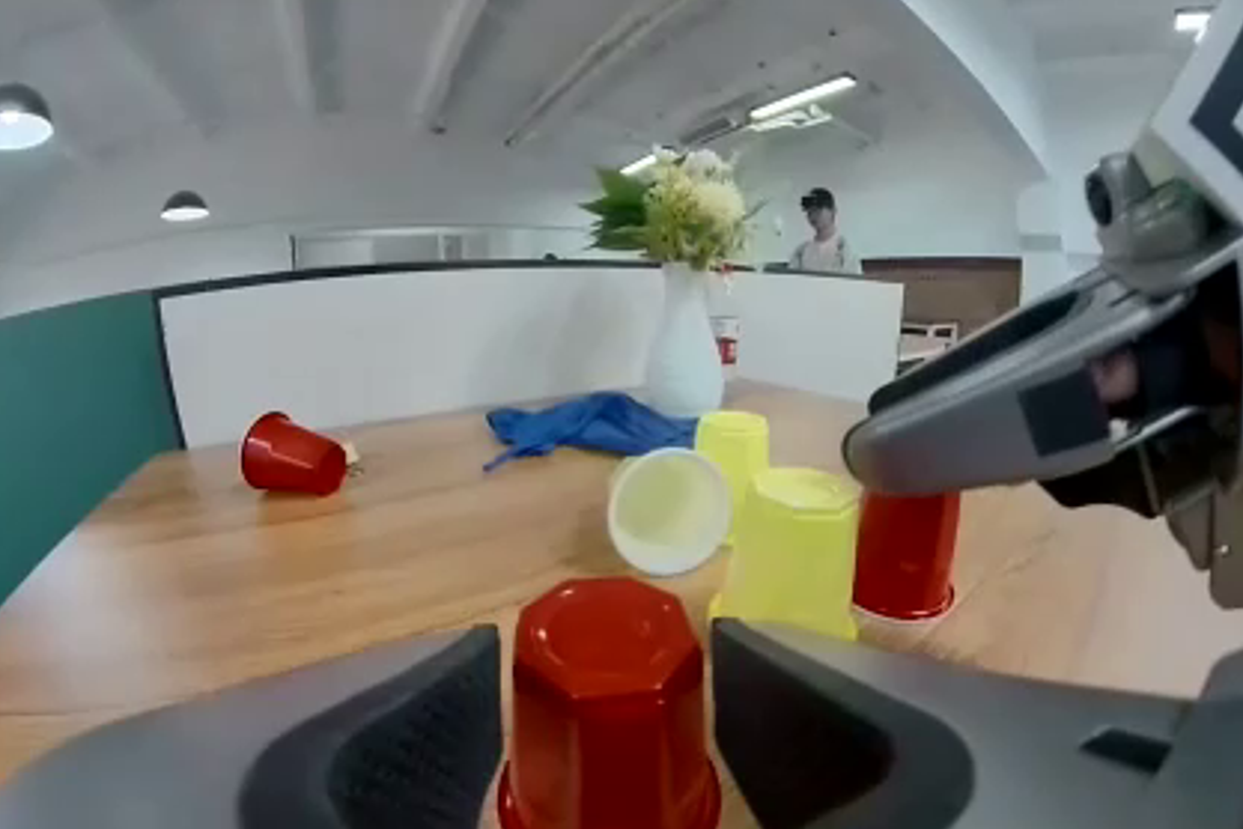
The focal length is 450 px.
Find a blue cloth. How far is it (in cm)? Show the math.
Position in the image: (606, 421)
Endpoints: (498, 435), (673, 418)
Size in the image = √((673 - 498)² + (435 - 418)²) = 176 px
Actual size ≈ 20.3 cm
Depth = focal length · actual size / size in the image = 450 · 20.3 / 176 = 51.9 cm
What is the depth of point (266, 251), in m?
4.15
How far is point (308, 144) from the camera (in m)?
4.05
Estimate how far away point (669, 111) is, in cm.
453.4
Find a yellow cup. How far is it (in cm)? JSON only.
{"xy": [791, 571], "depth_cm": 17.2}
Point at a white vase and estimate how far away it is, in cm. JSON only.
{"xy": [684, 365], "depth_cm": 53.2}
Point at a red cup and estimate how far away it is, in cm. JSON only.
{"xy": [606, 794], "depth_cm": 8.7}
